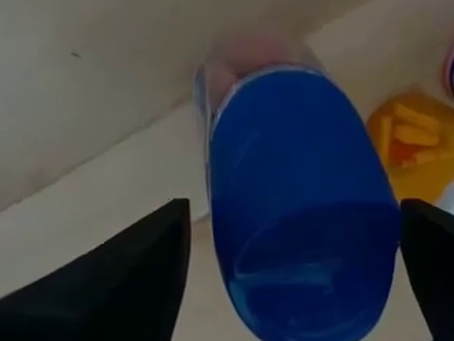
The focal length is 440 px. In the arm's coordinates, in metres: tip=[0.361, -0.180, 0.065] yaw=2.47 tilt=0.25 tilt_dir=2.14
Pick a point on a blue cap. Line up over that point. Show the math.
Blue cap: at (304, 203)
Going straight down, the gripper lands at: (301, 220)
Gap right in the image: about -0.008 m
Gap up in the image: about 0.019 m
Image right, in the arm's axes = (cos(yaw), sin(yaw)) = (cos(2.47), sin(2.47)) = (-0.783, 0.622)
Image up, in the arm's axes = (-sin(yaw), cos(yaw)) = (-0.622, -0.783)
Move = gap right * image right + gap up * image up = -0.008 * (-0.783, 0.622) + 0.019 * (-0.622, -0.783) = (-0.006, -0.020) m
Goal = tip + move = (0.361, -0.180) + (-0.006, -0.020) = (0.355, -0.200) m
Length of the move = sqrt((-0.006)^2 + (-0.020)^2) = 0.021 m
Lined up before moving (within 0.02 m)? 0.021 >= 0.02, so no
